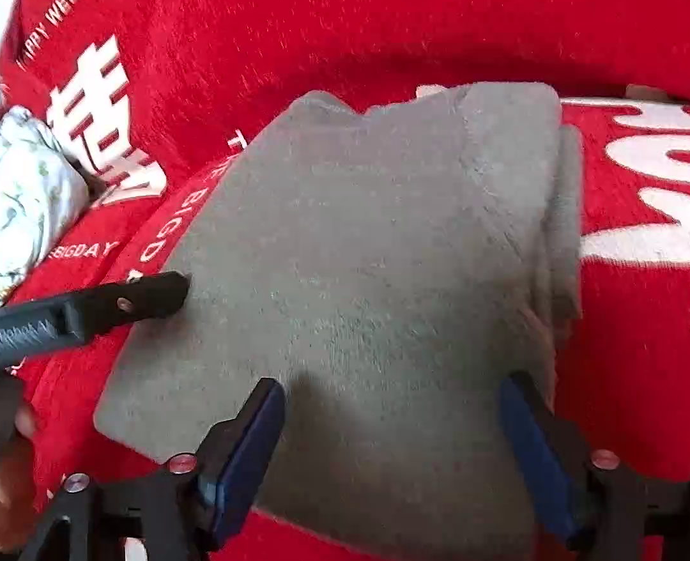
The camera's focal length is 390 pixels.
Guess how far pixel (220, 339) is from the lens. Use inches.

Its depth is about 6.2 inches.

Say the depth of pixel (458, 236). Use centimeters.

Depth: 14.3 centimeters.

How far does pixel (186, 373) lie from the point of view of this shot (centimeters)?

Close to 15.5 centimeters.

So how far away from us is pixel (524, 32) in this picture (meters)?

It's about 0.215 meters away.

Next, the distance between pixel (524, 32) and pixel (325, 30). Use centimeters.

16.0 centimeters or so.

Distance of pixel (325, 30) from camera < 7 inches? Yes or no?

No.

